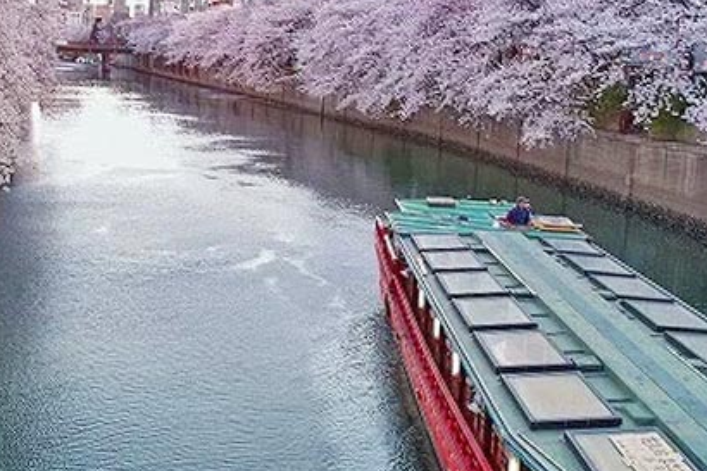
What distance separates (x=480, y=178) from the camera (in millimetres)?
40225

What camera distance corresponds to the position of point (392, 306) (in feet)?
63.6

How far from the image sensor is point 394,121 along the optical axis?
56.3m

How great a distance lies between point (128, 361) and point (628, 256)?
15.3 m

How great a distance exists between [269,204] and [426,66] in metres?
15.7

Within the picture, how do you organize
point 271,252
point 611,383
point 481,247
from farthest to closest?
point 271,252 > point 481,247 > point 611,383

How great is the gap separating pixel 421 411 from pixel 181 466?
12.9ft

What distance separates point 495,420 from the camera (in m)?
10.2

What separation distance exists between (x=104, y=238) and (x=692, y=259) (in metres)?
16.5

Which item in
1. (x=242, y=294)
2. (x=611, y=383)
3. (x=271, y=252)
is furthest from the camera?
(x=271, y=252)

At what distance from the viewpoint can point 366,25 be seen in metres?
57.0

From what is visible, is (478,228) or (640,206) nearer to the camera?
(478,228)

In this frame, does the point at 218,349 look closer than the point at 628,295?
No

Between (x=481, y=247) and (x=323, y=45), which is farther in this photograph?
(x=323, y=45)

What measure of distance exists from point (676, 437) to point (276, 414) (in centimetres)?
775

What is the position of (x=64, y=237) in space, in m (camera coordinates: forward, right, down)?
(27.50, -8.15, 0.05)

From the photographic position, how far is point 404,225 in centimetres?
1995

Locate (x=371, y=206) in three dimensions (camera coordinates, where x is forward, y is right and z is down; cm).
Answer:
(3395, 63, -102)

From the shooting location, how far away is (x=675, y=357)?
469 inches

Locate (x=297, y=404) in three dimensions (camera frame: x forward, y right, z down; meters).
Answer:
(16.26, -0.94, 2.83)

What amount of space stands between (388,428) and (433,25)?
115ft

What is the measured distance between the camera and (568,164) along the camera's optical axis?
1522 inches

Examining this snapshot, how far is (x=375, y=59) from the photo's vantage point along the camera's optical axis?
181 feet
